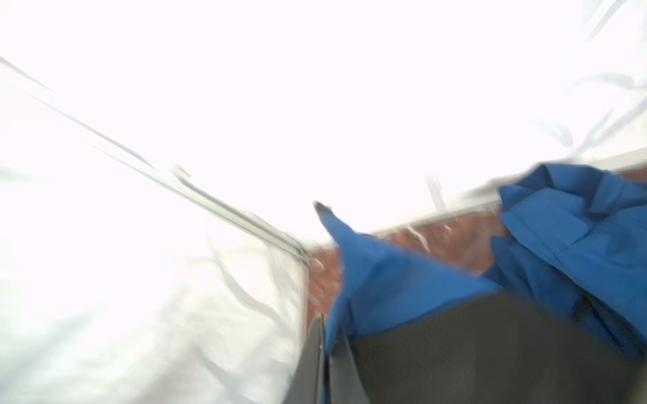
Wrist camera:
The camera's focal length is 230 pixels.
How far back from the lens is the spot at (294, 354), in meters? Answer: The camera is 0.547 m from the spot at (294, 354).
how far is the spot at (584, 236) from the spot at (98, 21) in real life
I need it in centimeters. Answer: About 59.4 cm apart.
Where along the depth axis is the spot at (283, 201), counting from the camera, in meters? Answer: Somewhere near 0.493 m.
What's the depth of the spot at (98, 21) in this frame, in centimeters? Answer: Around 23.8 cm.
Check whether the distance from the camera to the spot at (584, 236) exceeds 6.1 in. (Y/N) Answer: Y
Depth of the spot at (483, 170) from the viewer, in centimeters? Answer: Maybe 41.7 cm.
